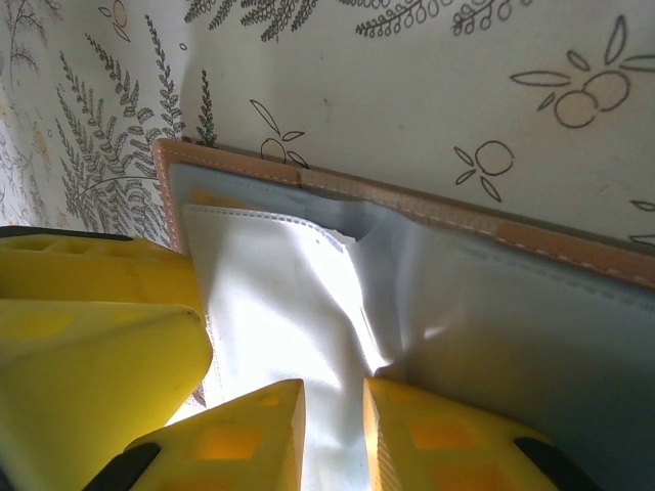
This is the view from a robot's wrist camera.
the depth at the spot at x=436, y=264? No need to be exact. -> about 7 cm
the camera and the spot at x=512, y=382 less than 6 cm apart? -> nope
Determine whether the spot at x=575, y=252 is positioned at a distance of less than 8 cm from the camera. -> yep
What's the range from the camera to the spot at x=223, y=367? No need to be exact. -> about 13 cm
